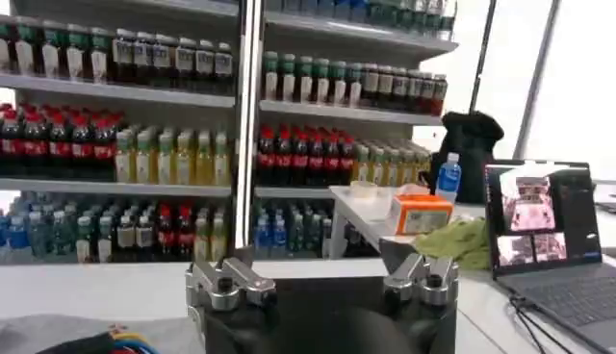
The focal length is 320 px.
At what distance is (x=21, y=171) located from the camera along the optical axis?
1116mm

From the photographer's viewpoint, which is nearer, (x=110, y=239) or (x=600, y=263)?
(x=600, y=263)

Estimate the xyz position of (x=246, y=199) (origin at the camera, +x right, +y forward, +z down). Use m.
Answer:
(-0.245, 1.220, 0.071)

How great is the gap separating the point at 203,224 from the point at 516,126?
8.138ft

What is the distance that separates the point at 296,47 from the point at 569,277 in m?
1.369

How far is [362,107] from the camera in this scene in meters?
1.417

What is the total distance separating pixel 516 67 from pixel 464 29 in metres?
0.683

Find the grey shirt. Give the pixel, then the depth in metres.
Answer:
(57, 332), 0.385 metres

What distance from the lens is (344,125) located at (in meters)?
1.703

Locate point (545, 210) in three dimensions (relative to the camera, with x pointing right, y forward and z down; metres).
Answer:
(0.529, 0.699, 0.065)

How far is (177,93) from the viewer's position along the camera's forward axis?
1.163 meters

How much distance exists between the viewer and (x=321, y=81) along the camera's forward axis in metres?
1.321

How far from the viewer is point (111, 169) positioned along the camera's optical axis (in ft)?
3.964

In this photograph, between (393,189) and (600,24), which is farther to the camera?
(600,24)

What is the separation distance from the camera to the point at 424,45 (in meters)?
1.438

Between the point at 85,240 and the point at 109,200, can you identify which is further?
the point at 109,200

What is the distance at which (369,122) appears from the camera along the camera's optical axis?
173.4 cm

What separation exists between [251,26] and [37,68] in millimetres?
769
